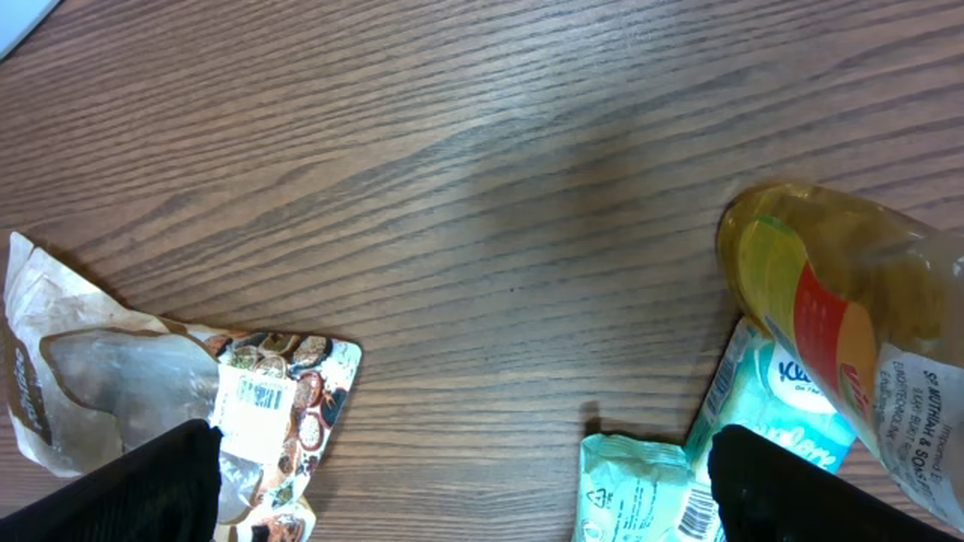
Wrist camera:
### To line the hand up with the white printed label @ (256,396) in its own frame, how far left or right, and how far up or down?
left: 11.4 cm, down: 9.2 cm

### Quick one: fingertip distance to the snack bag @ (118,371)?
roughly 28.6 cm

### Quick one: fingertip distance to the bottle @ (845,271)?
roughly 9.7 cm

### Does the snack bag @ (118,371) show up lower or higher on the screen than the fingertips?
higher

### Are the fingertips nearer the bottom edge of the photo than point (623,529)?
no

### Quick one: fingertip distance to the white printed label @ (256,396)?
roughly 19.4 cm

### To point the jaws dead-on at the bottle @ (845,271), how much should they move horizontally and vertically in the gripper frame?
right: 8.8 cm, up: 2.3 cm

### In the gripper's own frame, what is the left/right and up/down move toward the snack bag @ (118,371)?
left: 21.3 cm, down: 10.2 cm

